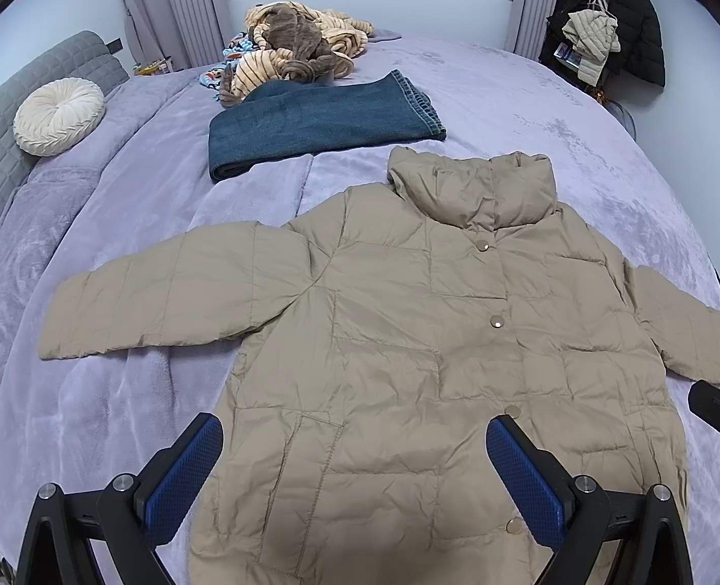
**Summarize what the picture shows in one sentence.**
A beige quilted jacket is laid flat on a pale purple bed cover, with folded blue denim and a pile of fabric items behind it, a round cream cushion at the left, and black and blue gripper jaws in the foreground.

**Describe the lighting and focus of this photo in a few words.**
Bright, even indoor lighting; mostly sharp.

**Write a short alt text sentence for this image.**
A beige puffer jacket lies spread out on a bed in front of robot grippers.

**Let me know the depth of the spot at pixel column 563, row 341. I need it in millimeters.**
roughly 297 mm

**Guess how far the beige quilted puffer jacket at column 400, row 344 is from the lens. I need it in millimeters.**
roughly 301 mm

